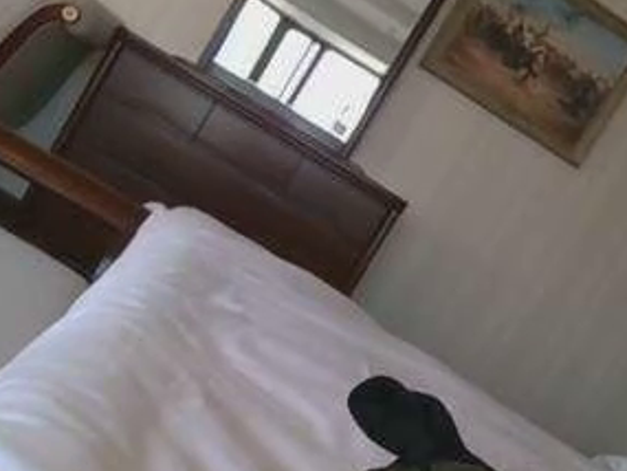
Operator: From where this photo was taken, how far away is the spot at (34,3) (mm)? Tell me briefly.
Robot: The spot at (34,3) is at a depth of 2746 millimetres.
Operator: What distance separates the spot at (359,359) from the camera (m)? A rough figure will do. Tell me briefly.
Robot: Looking through the camera, the spot at (359,359) is about 1.11 metres away.
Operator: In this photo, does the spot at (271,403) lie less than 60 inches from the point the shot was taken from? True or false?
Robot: true
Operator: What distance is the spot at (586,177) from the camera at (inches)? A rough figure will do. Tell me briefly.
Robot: The range from the camera to the spot at (586,177) is 142 inches.
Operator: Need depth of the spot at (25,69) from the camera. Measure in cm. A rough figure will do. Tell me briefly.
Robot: From the lens, the spot at (25,69) is about 292 centimetres away.
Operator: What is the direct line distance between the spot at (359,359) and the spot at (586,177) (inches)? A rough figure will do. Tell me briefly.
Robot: The real-world distance between the spot at (359,359) and the spot at (586,177) is approximately 109 inches.
